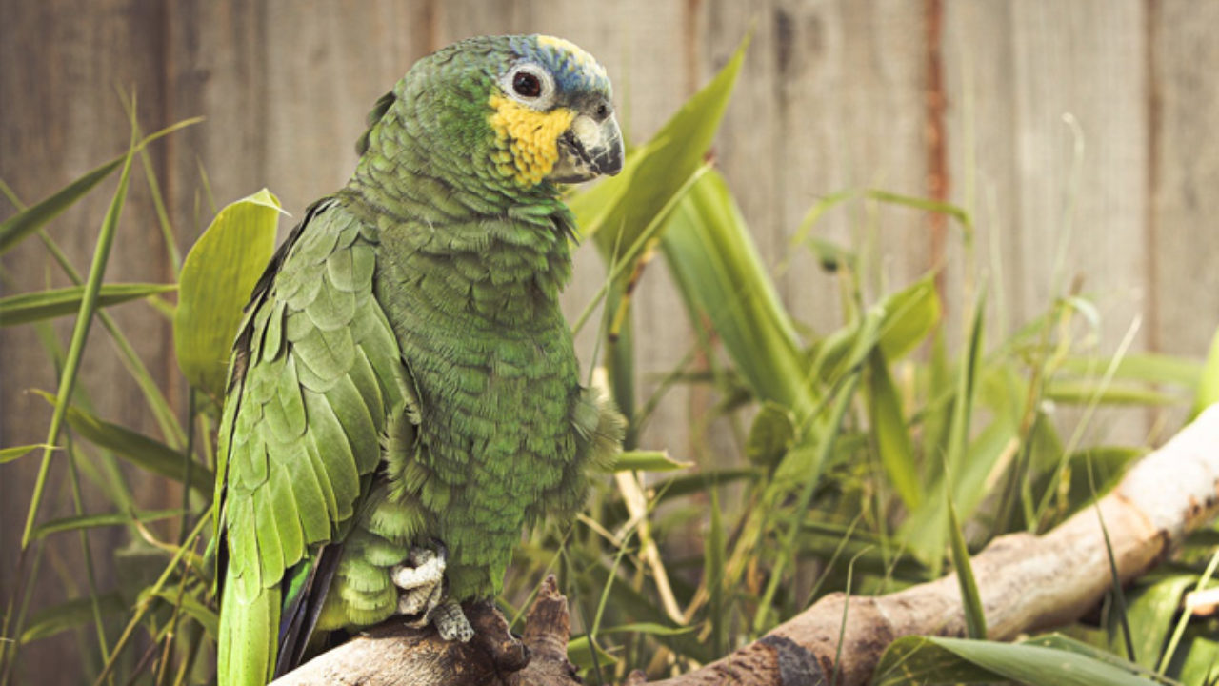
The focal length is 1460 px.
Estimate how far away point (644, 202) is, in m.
0.633
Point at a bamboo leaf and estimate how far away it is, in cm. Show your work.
Pixel: (995, 665)
Opposite edges: (880, 658), (1153, 682)
Apparent size = sqrt((1153 - 880)^2 + (682 - 658)^2) = 274 px
Physical size ≈ 9.7 cm
Distance = focal length * physical size / apparent size = 1460 * 9.7 / 274 = 51.7 cm
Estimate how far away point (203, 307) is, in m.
0.529
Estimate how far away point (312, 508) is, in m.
0.452
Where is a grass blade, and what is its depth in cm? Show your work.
Pixel: (77, 337)
Opposite edges: (22, 546), (131, 139)
Apparent size = sqrt((131 - 22)^2 + (546 - 139)^2) = 421 px
Physical size ≈ 14.8 cm
Distance = focal length * physical size / apparent size = 1460 * 14.8 / 421 = 51.3 cm
